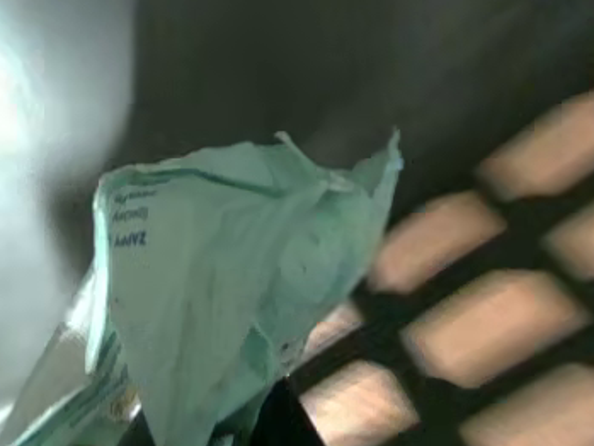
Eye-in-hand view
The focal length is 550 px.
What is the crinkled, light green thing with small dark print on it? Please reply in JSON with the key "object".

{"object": "plastic wrapper or packet"}

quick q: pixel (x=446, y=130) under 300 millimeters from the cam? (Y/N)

Y.

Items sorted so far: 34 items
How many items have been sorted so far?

So far, 34 items have been sorted.

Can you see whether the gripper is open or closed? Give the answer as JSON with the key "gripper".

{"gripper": "can't tell"}

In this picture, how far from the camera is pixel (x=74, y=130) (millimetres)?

Around 116 millimeters.

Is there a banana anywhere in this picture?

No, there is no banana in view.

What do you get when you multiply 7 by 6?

Forty-two

